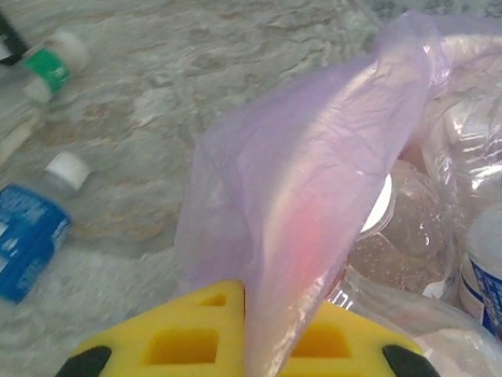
Input: Which half of the picture (right or left) would you mask so that the bottle at x=403, y=250 stays visible?
Output: left
Input: Rotating the image by a half turn, which half holds the bottle at x=403, y=250, right or left?
Output: left
